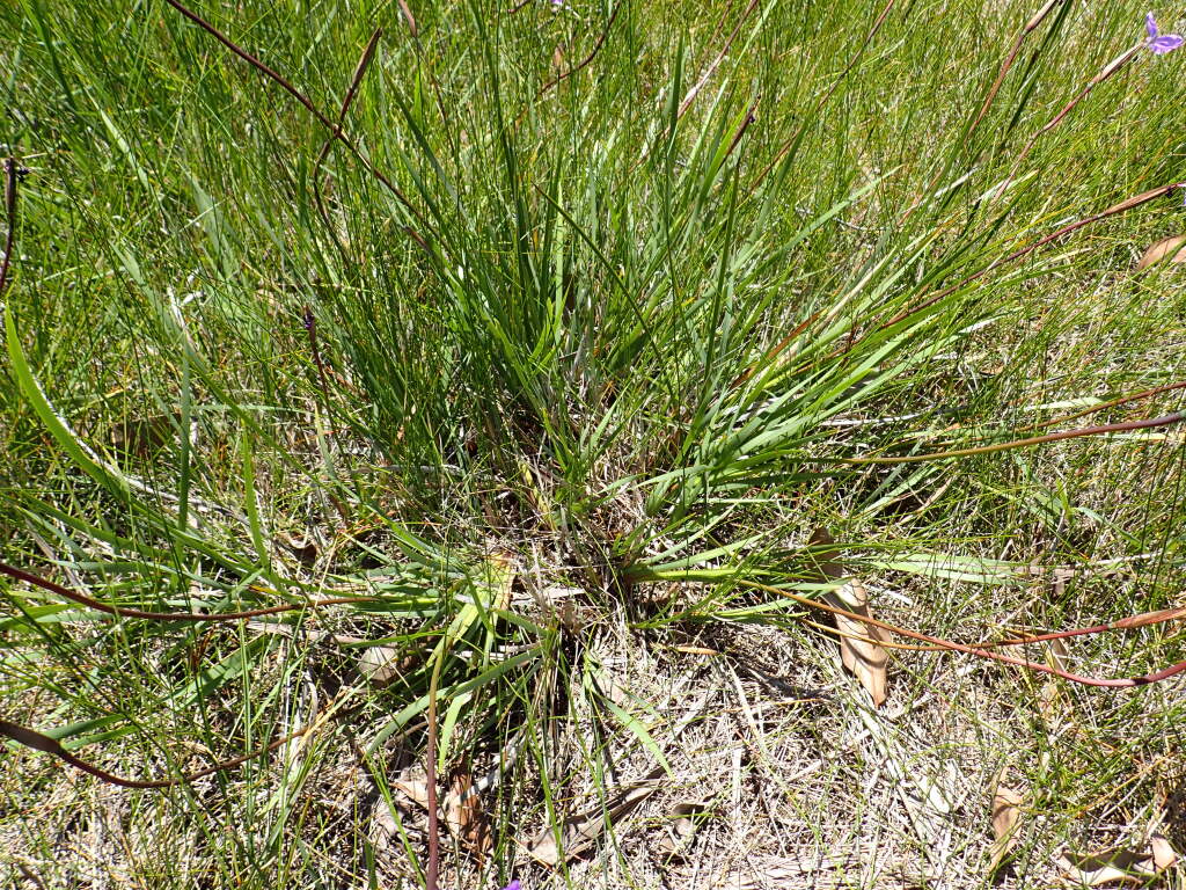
Query: What depth would a depth sensor at the camera report for the spot at 474,388 (cm)? Just the number.
Result: 52.6
Query: Please report the distance between the lens and the fallen eucalyptus leaf at 855,603. Report lengths in cm. Just the number.
Result: 50.9
Query: Find the distance between the spot at 397,363 and the camera. Report lengths in cm. Just the number.
Result: 50.3
